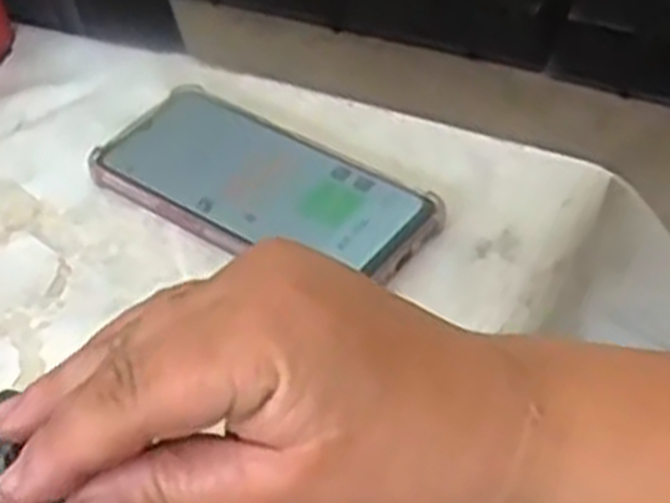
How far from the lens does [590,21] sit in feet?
4.815

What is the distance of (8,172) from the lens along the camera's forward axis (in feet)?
1.828

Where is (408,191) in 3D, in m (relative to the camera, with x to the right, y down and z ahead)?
(0.034, -0.028, 0.530)

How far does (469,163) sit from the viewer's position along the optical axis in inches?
21.84

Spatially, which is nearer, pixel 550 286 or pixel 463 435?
pixel 463 435

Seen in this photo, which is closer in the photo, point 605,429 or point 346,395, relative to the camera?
point 346,395

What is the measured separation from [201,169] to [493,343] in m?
0.268

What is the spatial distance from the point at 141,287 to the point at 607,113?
1.119 meters

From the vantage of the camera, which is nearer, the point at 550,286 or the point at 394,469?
the point at 394,469

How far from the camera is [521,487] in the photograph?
0.292m

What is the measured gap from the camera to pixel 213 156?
0.548 m

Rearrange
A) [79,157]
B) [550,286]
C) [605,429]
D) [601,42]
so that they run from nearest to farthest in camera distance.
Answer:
[605,429], [550,286], [79,157], [601,42]

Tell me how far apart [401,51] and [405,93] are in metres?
0.059

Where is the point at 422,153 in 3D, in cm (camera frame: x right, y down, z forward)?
(4.2, -4.8, 55.6)

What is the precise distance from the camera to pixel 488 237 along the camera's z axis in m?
0.518

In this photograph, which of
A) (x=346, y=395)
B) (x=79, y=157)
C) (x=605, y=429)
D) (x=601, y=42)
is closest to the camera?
(x=346, y=395)

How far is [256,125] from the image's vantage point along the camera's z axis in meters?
0.566

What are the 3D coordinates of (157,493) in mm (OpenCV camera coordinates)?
(-45, 62, 283)

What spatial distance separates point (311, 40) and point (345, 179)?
3.569 feet

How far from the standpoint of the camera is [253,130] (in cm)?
56.1

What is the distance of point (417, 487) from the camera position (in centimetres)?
27.9

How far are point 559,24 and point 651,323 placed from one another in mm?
972

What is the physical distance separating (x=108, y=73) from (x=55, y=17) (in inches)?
2.37
